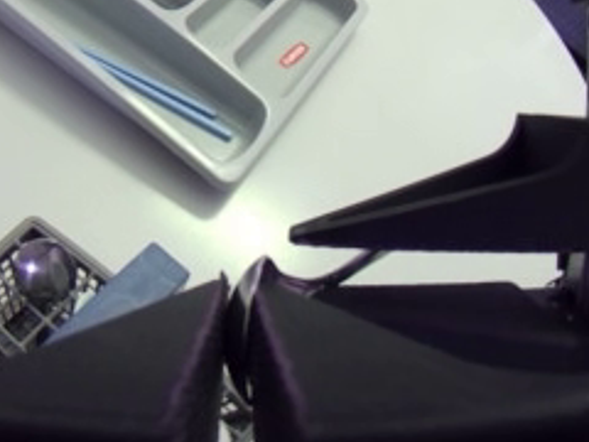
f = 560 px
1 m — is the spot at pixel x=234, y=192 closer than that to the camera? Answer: Yes.
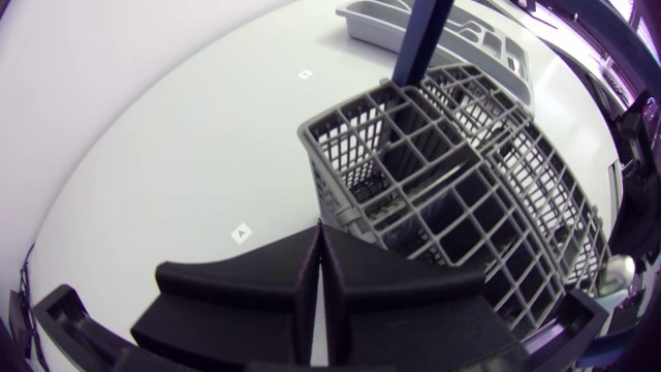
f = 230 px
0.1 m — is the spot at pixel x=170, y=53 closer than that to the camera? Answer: No.
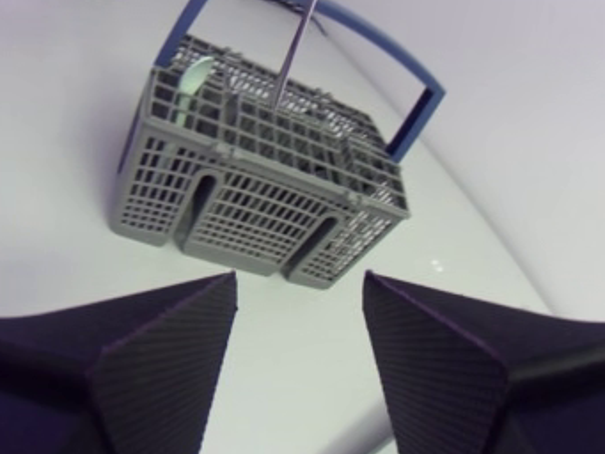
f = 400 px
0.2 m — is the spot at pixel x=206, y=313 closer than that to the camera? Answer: Yes.
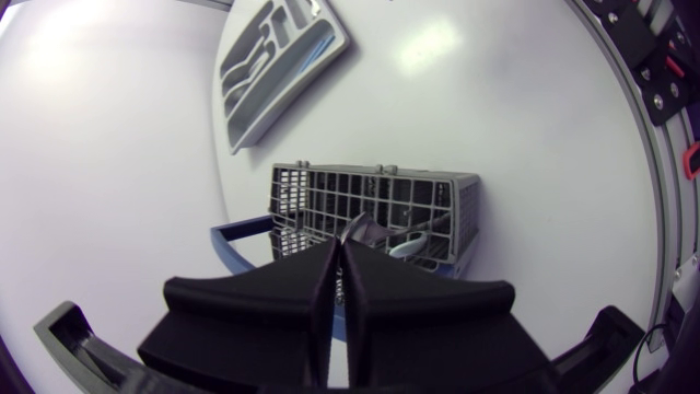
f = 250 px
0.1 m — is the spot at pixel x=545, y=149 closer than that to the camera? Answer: No.
